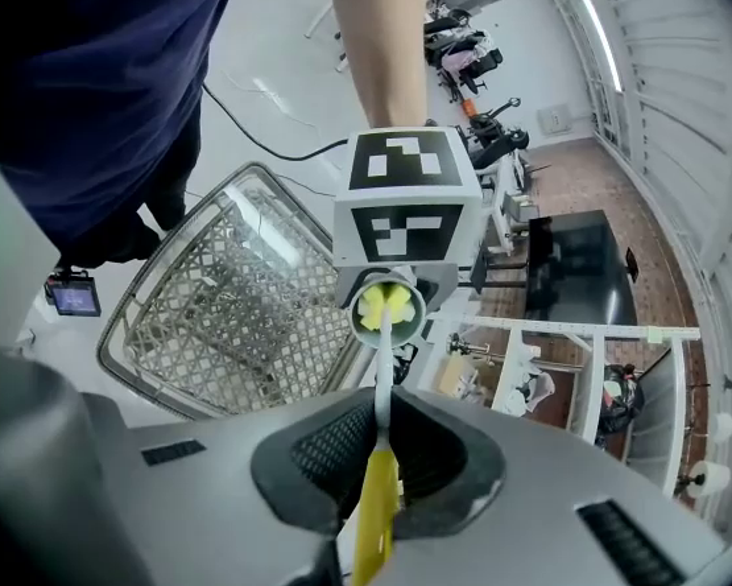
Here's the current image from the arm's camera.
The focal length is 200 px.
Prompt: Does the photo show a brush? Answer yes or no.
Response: yes

